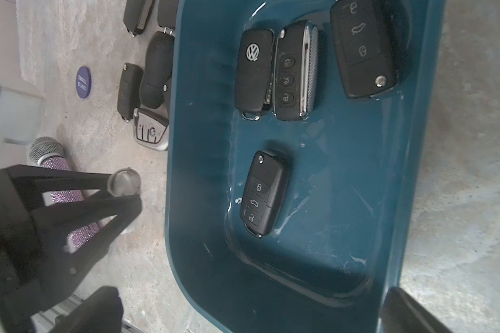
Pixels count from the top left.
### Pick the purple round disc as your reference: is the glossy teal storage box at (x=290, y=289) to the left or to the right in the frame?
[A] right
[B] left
A

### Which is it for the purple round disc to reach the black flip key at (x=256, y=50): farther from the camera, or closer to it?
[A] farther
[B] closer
B

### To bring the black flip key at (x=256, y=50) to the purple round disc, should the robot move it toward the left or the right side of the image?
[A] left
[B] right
A

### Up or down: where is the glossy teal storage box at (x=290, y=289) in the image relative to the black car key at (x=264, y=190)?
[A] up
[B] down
B

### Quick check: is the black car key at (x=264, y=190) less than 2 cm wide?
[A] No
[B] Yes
A

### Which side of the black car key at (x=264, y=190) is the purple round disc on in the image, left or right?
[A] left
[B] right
A

